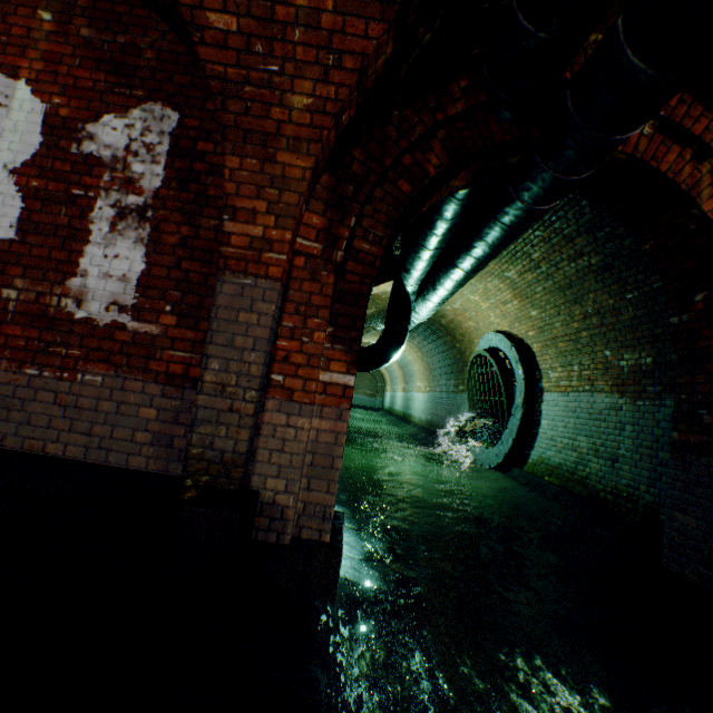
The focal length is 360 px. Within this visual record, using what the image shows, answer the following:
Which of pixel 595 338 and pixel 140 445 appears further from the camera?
pixel 595 338

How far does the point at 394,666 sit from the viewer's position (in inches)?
85.3

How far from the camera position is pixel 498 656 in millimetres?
2621

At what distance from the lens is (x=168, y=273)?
284cm

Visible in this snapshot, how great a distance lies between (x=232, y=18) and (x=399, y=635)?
4323 mm

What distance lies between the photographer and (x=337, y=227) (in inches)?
110

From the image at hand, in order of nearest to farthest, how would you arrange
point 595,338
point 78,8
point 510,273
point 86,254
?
point 86,254 < point 78,8 < point 595,338 < point 510,273

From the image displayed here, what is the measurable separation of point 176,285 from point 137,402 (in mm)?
954

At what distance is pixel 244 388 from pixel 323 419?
0.66 metres

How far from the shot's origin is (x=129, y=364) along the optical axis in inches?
109

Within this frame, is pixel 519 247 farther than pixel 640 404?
Yes

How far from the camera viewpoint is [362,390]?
38.0 metres

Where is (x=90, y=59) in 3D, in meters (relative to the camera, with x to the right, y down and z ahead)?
(-2.23, -2.50, 3.00)

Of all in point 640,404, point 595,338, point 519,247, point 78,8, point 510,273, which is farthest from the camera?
point 510,273

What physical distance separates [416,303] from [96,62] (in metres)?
6.73

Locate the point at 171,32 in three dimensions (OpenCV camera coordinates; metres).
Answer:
(-1.58, -2.76, 3.04)

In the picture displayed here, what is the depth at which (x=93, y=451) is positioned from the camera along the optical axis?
2686 millimetres

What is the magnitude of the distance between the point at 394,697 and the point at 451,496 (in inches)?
222

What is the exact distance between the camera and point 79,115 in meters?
2.95

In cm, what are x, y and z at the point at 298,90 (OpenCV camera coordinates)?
(-41, -187, 251)

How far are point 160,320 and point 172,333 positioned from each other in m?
0.14

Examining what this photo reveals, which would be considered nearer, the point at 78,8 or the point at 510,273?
the point at 78,8

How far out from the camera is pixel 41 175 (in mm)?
2885
